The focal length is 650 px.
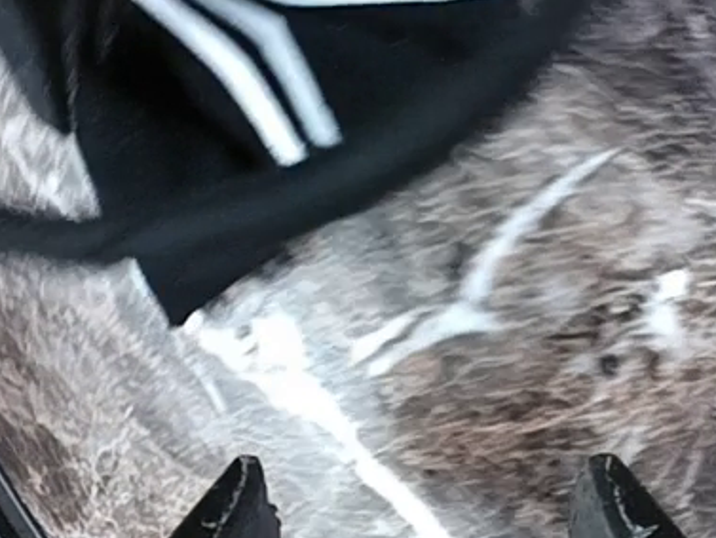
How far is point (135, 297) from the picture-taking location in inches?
6.08

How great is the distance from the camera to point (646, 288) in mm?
130

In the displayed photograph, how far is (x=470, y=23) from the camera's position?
0.133 m

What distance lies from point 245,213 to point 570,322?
7.6 centimetres

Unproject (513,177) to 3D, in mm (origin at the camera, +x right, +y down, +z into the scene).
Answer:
(33, -19, 134)

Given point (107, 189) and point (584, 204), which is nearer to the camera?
point (584, 204)

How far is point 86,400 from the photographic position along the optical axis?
0.523 ft

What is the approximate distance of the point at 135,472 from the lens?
0.157 m

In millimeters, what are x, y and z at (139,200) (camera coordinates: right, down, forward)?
(-53, -16, 152)

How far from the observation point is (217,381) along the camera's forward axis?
0.151 metres

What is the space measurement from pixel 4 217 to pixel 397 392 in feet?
0.379

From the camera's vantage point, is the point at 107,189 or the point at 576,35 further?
the point at 107,189

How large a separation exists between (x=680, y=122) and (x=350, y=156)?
2.88 inches

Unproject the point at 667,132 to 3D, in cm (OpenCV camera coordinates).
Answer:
(6.7, -2.9, 12.7)

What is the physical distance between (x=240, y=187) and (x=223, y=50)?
0.033 meters

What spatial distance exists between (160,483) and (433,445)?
0.071 metres

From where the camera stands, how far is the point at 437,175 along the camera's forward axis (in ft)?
0.452

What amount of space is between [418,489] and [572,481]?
0.035 m

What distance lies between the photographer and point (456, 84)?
135 millimetres

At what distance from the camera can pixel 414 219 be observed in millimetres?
139

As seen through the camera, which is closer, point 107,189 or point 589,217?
point 589,217
